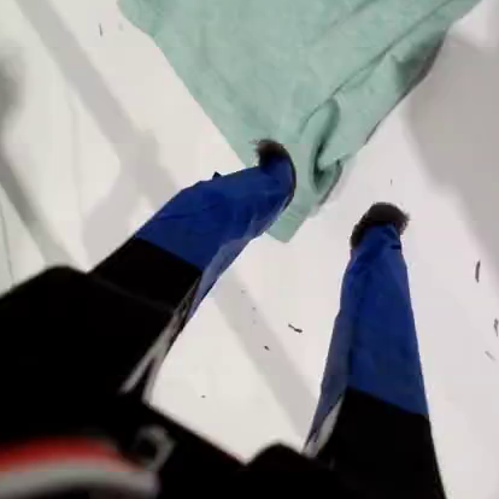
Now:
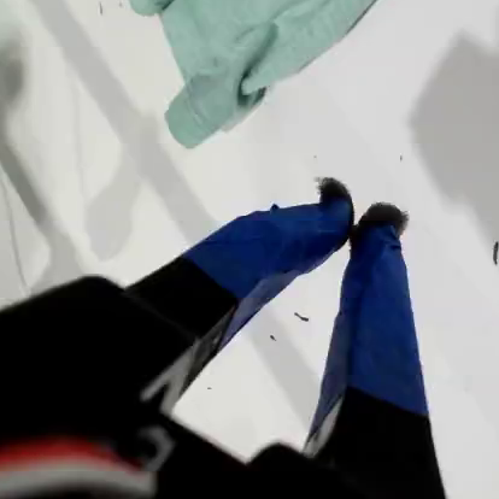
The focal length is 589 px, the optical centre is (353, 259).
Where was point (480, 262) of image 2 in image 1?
[463, 277]
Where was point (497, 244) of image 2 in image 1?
[479, 262]
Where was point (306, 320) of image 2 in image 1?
[300, 331]
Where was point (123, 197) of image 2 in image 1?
[119, 210]
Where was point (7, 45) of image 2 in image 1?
[4, 60]
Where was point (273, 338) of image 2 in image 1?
[267, 348]
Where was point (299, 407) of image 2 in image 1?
[291, 413]
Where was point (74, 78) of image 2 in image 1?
[72, 96]
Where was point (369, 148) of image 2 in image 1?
[360, 171]
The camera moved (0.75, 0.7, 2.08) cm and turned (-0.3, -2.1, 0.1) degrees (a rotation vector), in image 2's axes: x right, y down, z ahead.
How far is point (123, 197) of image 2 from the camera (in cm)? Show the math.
In image 1: (119, 210)
Lens distortion: small
With the camera's turn undone = (119, 210) rotated by (0.3, 2.1, -0.1) degrees = (143, 208)
Parallax in x = 143 - 123 = 20 px
Pixels from centre = 143 - 353 = -210 px
Depth = (focal length · move right - pixels from centre · move ahead) / parallax = (589 · 0.75 - (-210) · 2.08) / 20 = (441.75 - (-436.8)) / 20 = 878.55 / 20 = 43.9 cm
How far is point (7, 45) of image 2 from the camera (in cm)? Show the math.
In image 1: (4, 60)
Lens distortion: too large to triangulate
Depth ≈ 45.1 cm
